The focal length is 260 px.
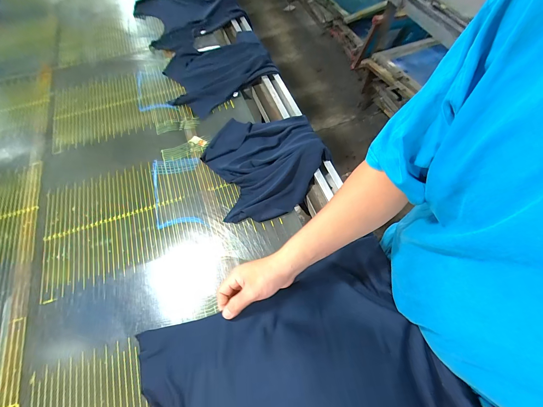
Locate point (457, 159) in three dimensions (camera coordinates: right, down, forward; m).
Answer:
(0.192, -0.045, 0.271)

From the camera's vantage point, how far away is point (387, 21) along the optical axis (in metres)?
1.342

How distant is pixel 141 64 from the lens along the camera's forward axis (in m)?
0.890

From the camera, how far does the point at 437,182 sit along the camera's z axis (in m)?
0.313

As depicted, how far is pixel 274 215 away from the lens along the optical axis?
22.98 inches

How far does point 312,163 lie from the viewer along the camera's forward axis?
61.5 centimetres

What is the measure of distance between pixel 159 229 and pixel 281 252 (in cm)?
30.7

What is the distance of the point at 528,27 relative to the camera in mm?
194

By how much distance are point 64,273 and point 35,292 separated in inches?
2.41

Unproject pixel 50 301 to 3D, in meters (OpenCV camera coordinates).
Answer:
(-0.430, 0.192, 0.512)

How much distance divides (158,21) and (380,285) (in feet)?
3.776

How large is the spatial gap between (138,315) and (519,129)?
23.41 inches

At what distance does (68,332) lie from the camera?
19.10 inches

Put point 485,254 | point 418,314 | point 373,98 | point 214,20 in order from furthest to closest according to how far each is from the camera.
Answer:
1. point 373,98
2. point 214,20
3. point 418,314
4. point 485,254

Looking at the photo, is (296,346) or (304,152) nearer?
(296,346)

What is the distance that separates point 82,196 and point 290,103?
0.569m

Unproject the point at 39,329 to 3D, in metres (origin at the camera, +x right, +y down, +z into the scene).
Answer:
(-0.433, 0.236, 0.490)

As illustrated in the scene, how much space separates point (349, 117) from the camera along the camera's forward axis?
173.0 centimetres

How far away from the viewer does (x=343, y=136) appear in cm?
170.9

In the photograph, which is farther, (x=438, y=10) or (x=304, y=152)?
(x=438, y=10)

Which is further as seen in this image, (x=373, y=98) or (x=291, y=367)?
(x=373, y=98)

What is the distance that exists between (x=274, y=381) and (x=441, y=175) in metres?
0.370

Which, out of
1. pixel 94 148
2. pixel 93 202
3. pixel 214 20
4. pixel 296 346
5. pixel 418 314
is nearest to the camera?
pixel 418 314
